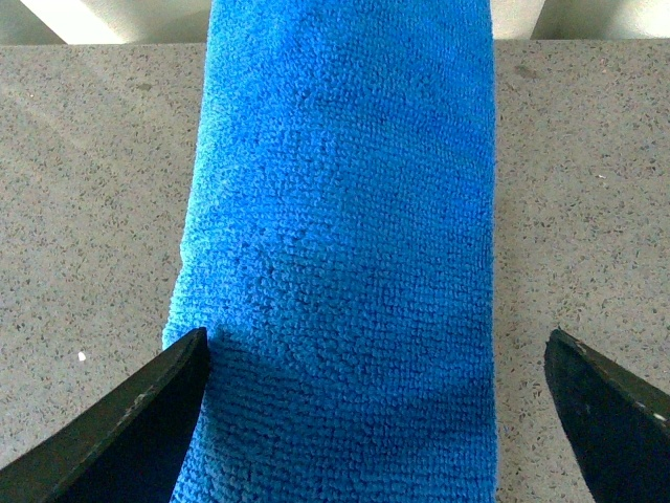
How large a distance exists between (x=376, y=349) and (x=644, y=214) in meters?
0.24

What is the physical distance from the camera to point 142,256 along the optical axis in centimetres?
29.1

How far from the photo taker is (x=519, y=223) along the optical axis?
0.848 ft

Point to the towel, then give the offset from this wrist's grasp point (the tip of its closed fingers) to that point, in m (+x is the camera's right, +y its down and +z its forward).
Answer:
(336,241), offset (-0.008, -0.025, -0.004)

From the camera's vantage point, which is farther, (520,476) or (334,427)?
(520,476)

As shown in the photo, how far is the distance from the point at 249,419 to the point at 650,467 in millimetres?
75

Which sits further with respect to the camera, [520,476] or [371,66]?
[520,476]

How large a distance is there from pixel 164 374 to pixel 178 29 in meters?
0.37

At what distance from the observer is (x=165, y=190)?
0.995 feet

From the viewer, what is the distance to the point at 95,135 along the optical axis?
32.8 cm

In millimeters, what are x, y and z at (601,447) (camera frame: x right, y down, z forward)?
(53, 38, 82)

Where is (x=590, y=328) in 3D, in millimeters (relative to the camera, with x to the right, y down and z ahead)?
(145, 40, 235)

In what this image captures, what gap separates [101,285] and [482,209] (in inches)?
10.60

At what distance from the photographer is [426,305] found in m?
0.10

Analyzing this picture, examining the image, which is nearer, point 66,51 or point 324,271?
point 324,271

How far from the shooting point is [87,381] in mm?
271

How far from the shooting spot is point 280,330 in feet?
0.30

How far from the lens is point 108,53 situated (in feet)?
1.15
